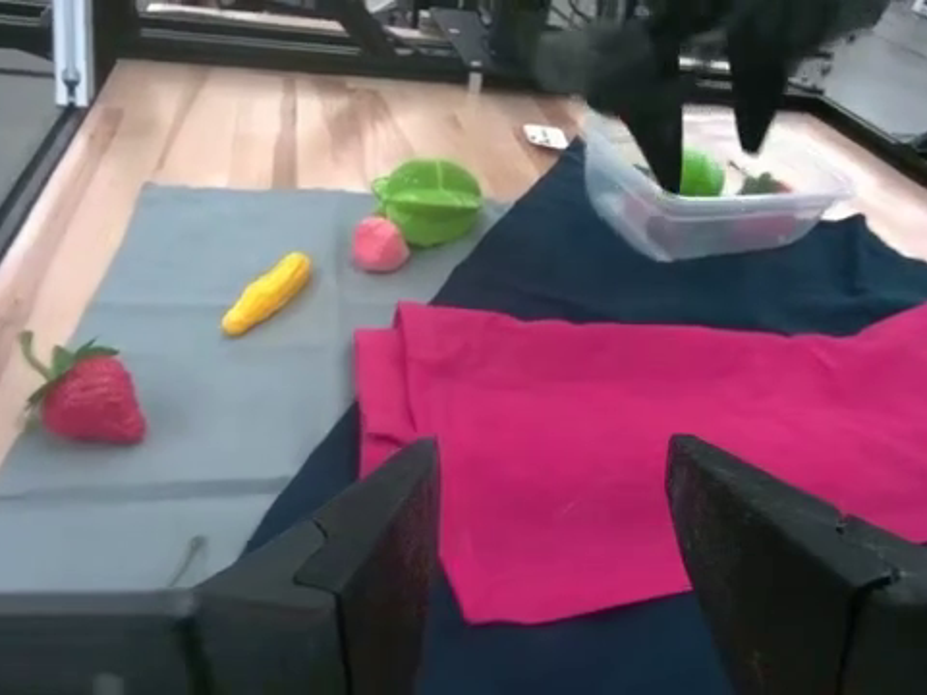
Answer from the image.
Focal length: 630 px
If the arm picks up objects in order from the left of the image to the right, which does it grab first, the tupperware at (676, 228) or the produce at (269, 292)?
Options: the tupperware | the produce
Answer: the produce
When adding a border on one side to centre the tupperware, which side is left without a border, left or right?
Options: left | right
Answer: left
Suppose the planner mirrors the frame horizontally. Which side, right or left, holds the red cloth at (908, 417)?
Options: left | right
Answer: left
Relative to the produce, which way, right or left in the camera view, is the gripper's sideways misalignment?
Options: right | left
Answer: right
